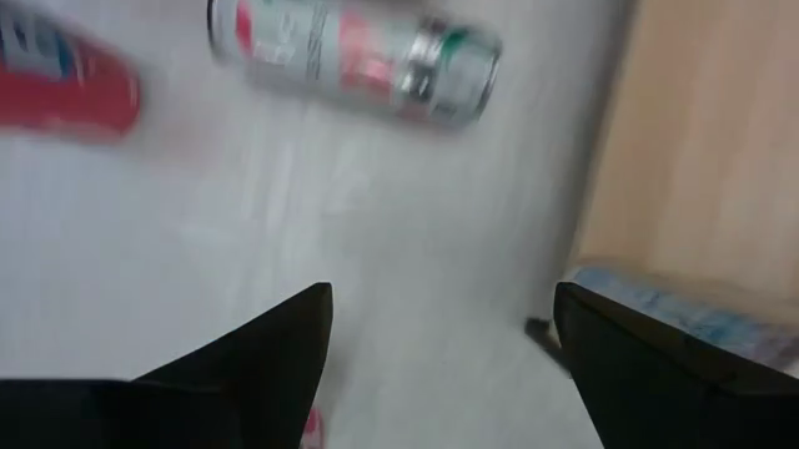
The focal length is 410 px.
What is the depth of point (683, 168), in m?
0.243
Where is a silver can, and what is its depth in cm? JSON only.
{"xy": [406, 62], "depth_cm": 21.8}
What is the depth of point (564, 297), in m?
0.100
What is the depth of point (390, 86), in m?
0.225
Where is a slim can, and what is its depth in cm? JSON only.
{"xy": [68, 82], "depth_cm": 19.6}
